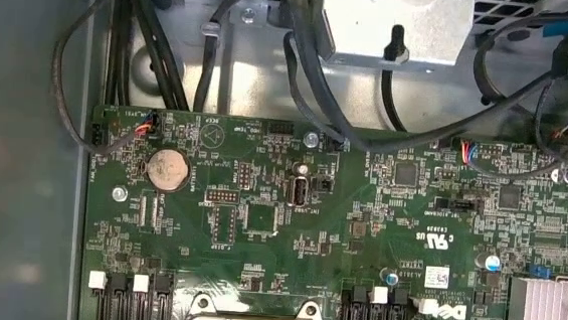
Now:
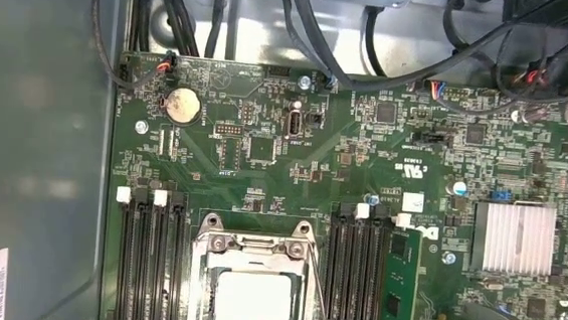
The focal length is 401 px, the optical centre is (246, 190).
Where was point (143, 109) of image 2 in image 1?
[121, 172]
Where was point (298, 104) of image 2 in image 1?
[303, 168]
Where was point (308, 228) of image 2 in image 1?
[314, 310]
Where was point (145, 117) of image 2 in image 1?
[123, 182]
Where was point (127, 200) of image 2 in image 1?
[101, 286]
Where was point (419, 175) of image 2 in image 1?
[444, 246]
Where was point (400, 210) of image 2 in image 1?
[422, 287]
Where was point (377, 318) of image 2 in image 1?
out of view
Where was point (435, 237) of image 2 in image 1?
[463, 317]
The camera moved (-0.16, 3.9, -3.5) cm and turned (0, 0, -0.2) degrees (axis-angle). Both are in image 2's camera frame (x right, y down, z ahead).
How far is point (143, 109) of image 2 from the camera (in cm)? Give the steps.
Match in image 1: (121, 172)
Lens distortion: small
Corrected for the turn = (121, 172) rotated by (0, 0, 0.2) degrees = (121, 172)
Parallax in y = 172 − 109 = 63 px
Pixels from centre = 172 − 190 = -18 px
Depth = (focal length × move down − pixels from centre × move ahead) ÷ parallax = (401 × 3.9 − (-18) × (-3.5)) ÷ 63 = (1563.9 − 63) ÷ 63 = 1500.9 ÷ 63 = 23.8 cm
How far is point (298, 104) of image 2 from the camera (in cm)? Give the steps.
Match in image 1: (303, 168)
Lens distortion: small
Corrected for the turn = (303, 168) rotated by (0, 0, 0.2) degrees = (303, 168)
Parallax in y = 168 − 104 = 64 px
Pixels from centre = 168 − 190 = -22 px
Depth = (focal length × move down − pixels from centre × move ahead) ÷ parallax = (401 × 3.9 − (-22) × (-3.5)) ÷ 64 = (1563.9 − 77) ÷ 64 = 1486.9 ÷ 64 = 23.2 cm
